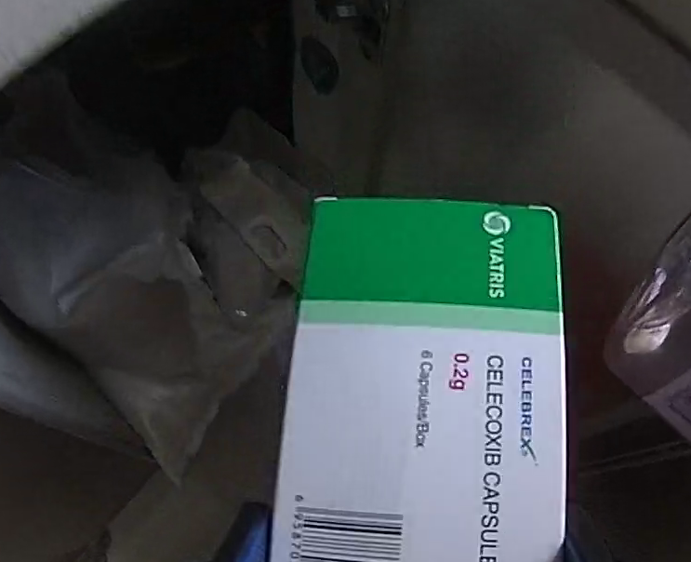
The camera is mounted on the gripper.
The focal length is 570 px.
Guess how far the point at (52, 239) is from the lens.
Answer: 430 millimeters
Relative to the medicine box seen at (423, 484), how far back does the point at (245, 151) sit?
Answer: 507 millimeters
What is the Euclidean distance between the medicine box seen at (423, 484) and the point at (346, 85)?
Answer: 398 millimeters
